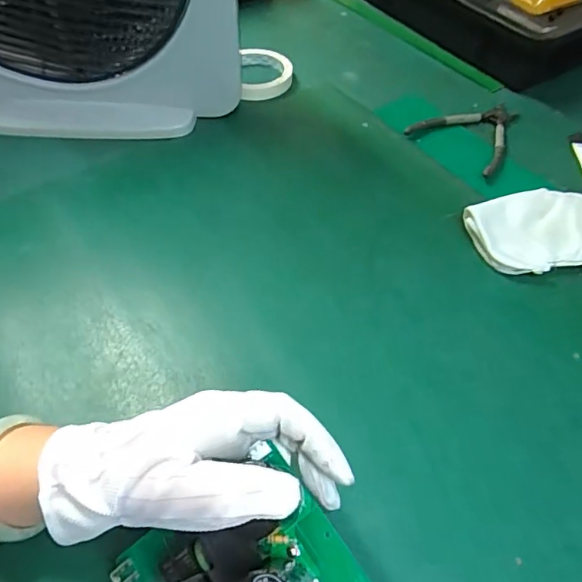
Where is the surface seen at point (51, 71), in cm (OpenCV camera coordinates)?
(-25.7, -23.5, 53.2)

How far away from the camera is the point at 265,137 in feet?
1.82

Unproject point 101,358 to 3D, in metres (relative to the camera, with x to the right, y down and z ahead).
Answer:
(-0.148, 0.052, 0.387)

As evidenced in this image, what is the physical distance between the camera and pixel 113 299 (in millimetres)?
428

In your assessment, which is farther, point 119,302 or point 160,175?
point 160,175

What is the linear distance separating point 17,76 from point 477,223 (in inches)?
19.91

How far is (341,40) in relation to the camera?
721 mm

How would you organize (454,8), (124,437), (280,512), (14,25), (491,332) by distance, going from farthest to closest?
(454,8)
(14,25)
(491,332)
(124,437)
(280,512)

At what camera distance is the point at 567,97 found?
0.64 metres

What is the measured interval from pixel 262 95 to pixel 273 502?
0.52 metres

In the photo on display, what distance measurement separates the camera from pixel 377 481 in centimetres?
33.6

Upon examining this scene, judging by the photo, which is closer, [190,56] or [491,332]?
[491,332]

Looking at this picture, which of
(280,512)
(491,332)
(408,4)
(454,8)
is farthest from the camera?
(408,4)

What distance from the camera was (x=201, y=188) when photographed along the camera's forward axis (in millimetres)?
503

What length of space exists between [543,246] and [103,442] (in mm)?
395

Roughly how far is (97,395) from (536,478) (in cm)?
31.4

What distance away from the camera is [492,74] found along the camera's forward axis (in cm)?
64.9

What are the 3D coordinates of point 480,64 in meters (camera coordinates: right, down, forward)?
(0.251, -0.300, 0.659)

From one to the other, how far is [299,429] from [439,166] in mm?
383

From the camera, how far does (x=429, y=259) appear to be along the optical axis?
461mm

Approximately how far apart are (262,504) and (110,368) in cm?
21.1

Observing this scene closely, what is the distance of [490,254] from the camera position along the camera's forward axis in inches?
17.43

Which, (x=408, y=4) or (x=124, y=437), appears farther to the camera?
(x=408, y=4)
